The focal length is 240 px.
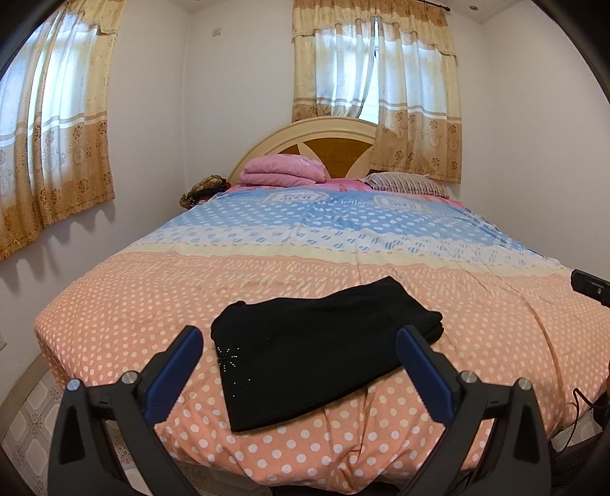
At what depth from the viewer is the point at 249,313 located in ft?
0.963

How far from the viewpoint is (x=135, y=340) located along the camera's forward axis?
28.8cm

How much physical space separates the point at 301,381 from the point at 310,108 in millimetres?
2003

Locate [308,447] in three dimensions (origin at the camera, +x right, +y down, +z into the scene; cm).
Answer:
(1.0, 18.2, 17.4)

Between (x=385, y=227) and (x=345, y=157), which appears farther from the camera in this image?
(x=345, y=157)

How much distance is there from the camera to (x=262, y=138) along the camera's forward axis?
1.830 meters

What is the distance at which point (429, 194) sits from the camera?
58.02 inches

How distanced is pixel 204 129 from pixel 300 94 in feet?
3.150

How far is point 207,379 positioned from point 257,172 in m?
1.490

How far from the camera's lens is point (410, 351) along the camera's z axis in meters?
0.088

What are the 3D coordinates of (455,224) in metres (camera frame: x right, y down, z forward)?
(0.676, -0.154, 0.835)

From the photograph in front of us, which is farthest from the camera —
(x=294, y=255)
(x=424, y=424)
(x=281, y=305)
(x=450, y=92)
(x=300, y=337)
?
(x=450, y=92)

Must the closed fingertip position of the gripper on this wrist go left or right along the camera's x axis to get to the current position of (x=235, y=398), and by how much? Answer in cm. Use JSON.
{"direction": "left", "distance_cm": 6.5}

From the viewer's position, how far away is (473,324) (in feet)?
0.947

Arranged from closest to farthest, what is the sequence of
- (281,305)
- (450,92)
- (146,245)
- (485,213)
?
(281,305) → (146,245) → (450,92) → (485,213)

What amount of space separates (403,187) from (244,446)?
66.27 inches

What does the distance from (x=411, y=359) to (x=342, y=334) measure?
20.1cm

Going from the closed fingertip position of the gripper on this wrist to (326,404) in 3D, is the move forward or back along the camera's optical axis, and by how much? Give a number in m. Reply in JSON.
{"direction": "forward", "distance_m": 0.079}

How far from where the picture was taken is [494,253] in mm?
568

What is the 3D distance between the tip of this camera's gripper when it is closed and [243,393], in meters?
0.142

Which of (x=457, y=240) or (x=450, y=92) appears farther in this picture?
(x=450, y=92)

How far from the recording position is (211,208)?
1.023 m

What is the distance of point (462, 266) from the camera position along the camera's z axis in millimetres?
499

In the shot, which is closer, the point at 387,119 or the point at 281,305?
the point at 281,305

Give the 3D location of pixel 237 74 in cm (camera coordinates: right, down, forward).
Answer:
(-55.0, -170.0, 158.6)

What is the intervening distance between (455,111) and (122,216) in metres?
2.857

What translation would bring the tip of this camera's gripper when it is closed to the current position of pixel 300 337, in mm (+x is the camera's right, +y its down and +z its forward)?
(3, 59, 144)
